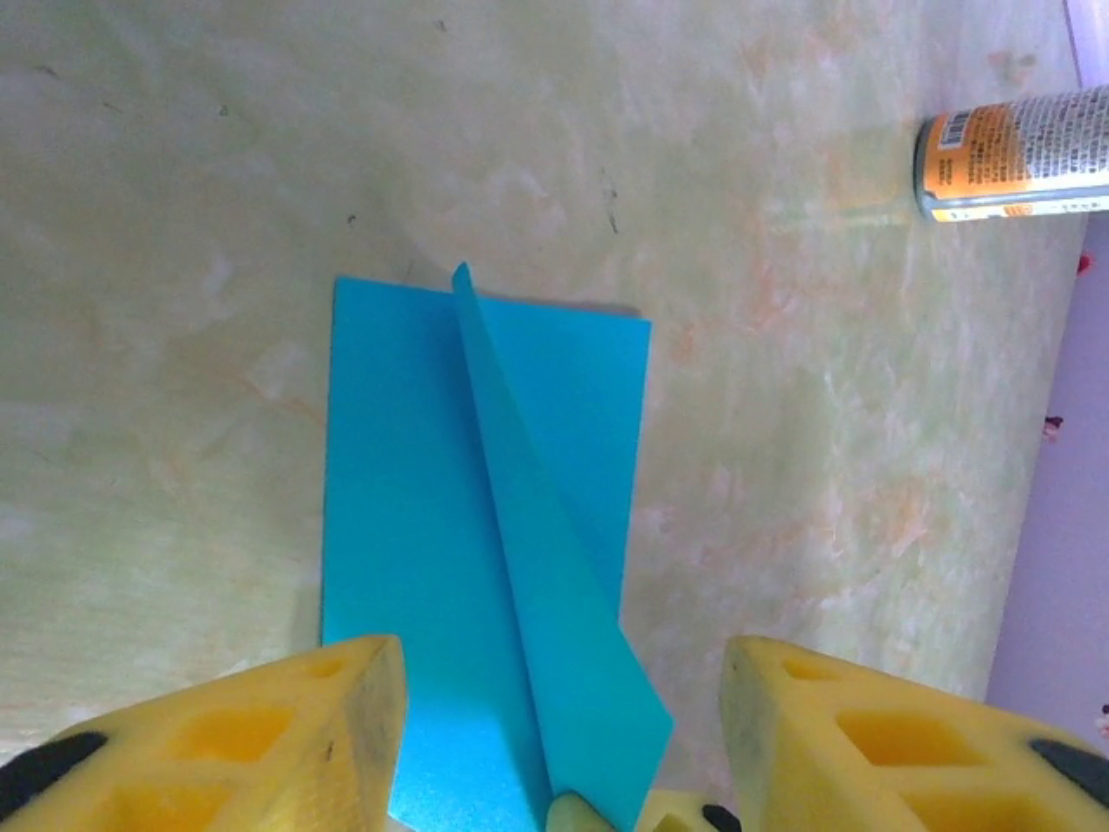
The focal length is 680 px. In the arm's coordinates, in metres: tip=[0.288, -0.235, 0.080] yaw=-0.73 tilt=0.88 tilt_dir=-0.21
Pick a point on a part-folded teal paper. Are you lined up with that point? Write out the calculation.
Part-folded teal paper: pixel (482, 416)
Where the gripper would land if lowered vertically: (332, 530)
Gap right in the image ≈ 0.031 m
Gap up in the image ≈ 0.022 m
Image right, in the arm's axes = (cos(yaw), sin(yaw)) = (cos(-0.73), sin(-0.73)) = (0.745, -0.667)
Image up, in the arm's axes = (-sin(yaw), cos(yaw)) = (0.667, 0.745)
Move = gap right · image right + gap up · image up = 0.031 · (0.745, -0.667) + 0.022 · (0.667, 0.745) = (0.038, -0.004) m
New position = tip + move = (0.288, -0.235) + (0.038, -0.004) = (0.326, -0.239) m
Distance to move = √(0.038² + (-0.004)²) = 0.038 m
Lined up (within 0.02 m)? 0.038 ≥ 0.02, so no
